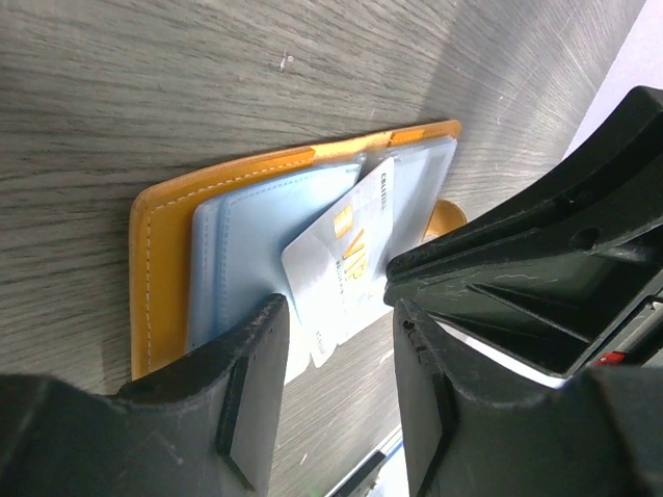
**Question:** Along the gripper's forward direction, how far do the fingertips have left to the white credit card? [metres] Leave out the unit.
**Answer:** 0.017

